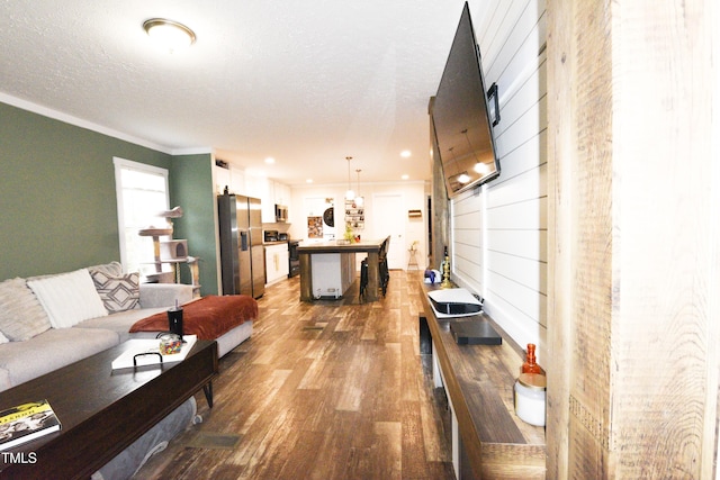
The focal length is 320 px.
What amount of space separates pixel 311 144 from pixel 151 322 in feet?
10.8

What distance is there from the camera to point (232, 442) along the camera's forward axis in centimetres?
189

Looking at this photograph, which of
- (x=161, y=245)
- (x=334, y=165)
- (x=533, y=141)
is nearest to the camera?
(x=533, y=141)

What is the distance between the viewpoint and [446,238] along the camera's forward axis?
128 inches

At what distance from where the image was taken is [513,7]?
143cm

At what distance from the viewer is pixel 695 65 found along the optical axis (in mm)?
512

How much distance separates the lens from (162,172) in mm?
5035

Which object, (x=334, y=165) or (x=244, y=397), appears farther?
(x=334, y=165)

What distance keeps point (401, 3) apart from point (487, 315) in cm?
190

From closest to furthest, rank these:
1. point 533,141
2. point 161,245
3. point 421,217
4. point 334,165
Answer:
point 533,141
point 161,245
point 334,165
point 421,217

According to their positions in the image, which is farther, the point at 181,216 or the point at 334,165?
the point at 334,165

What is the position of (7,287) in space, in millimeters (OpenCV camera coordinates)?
(-2868, 384, 2594)

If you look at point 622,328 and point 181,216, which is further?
point 181,216

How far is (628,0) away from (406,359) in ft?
9.61

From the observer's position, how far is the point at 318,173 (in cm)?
759

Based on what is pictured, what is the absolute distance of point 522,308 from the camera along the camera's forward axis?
1381 mm

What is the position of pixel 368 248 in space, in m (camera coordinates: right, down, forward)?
(0.14, 0.15, 5.25)

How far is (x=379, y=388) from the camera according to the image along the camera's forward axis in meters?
2.48

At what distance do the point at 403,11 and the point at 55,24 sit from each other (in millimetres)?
2143

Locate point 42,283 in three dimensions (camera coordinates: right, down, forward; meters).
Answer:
(-2.80, 0.39, 2.81)

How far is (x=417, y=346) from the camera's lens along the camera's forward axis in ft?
10.8

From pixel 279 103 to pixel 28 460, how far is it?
313cm

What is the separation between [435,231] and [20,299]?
3.71 m
